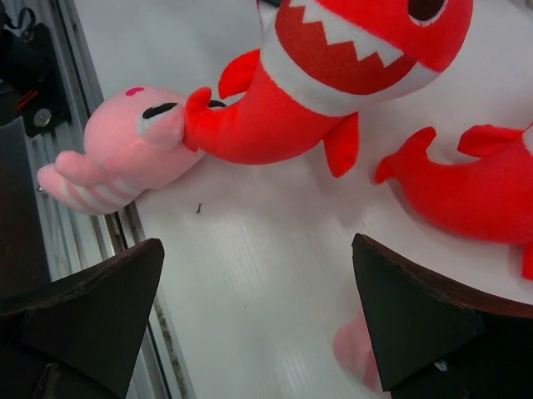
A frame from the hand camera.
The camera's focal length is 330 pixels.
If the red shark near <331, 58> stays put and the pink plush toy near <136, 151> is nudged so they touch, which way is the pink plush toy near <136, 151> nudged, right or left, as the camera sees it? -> right
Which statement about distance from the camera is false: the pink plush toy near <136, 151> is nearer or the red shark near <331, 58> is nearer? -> the pink plush toy is nearer
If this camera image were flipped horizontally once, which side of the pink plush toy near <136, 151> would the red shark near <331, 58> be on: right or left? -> left
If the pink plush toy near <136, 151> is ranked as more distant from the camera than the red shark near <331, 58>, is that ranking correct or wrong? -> correct
